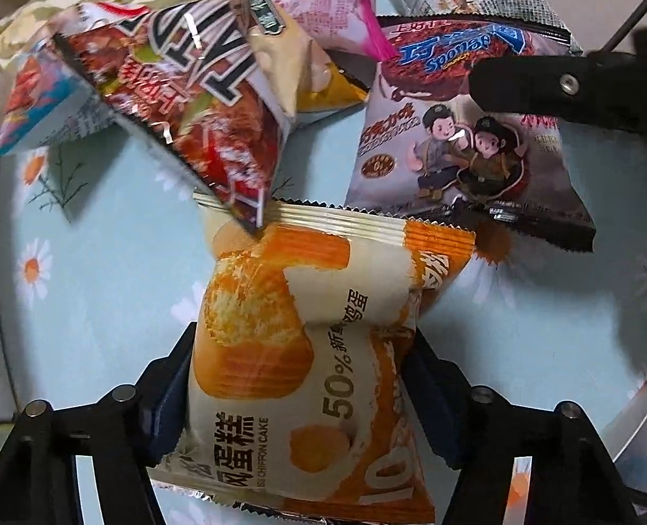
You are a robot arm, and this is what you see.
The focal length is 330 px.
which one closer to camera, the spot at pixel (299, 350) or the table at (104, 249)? spot at pixel (299, 350)
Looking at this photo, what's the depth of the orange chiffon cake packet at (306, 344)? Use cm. 8.6
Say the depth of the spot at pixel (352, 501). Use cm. 7.7
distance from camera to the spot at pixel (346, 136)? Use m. 0.160
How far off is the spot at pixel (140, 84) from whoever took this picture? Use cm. 8.6
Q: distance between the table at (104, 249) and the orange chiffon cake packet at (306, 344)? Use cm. 12.4
